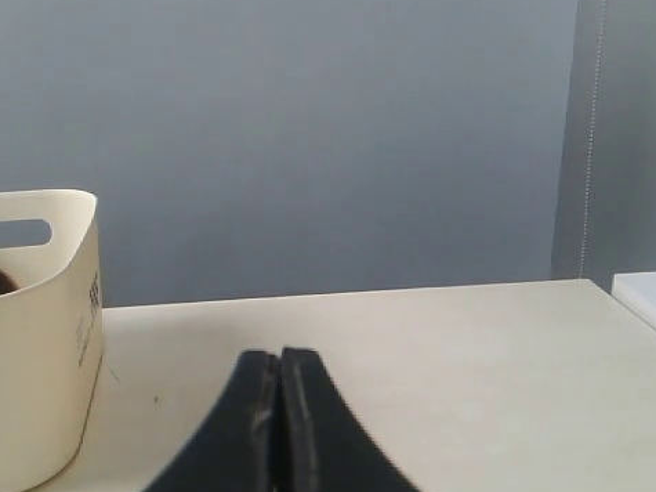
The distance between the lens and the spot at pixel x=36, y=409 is 43.7 centimeters.
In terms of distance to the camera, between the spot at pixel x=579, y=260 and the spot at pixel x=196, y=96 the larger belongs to the spot at pixel x=579, y=260.
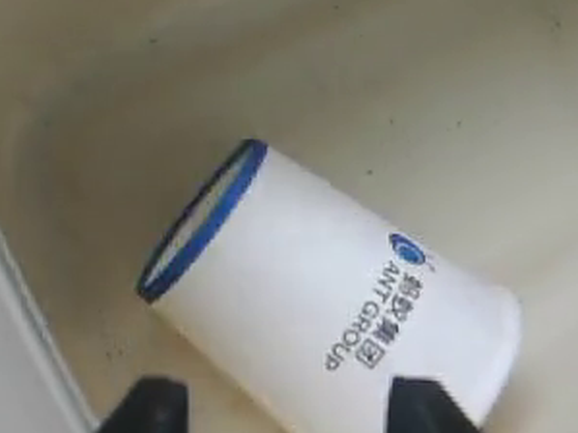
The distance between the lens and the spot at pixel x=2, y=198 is 27.5 centimeters.
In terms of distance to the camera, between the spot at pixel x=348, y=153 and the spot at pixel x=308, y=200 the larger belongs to the spot at pixel x=348, y=153.
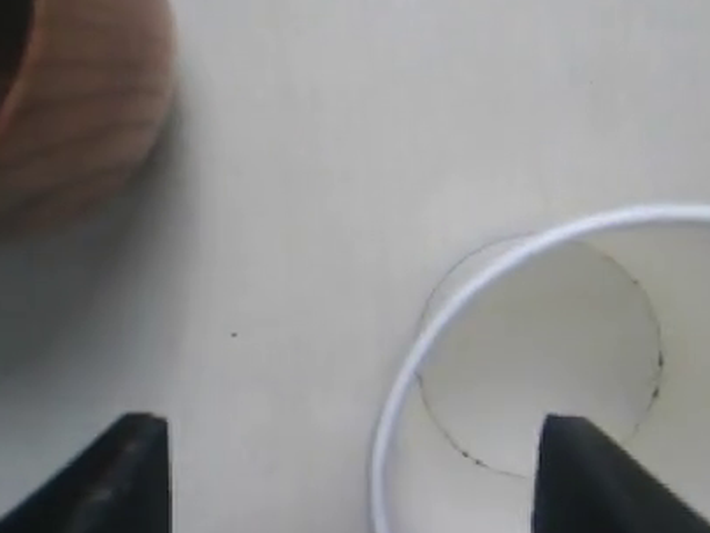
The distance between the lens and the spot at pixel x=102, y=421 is 19.2 centimeters.
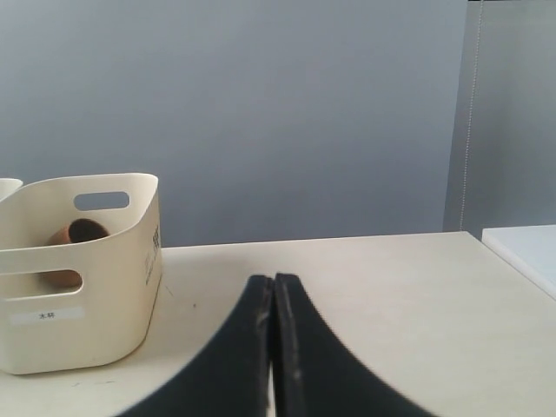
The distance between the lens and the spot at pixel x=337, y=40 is 89.4 centimeters.
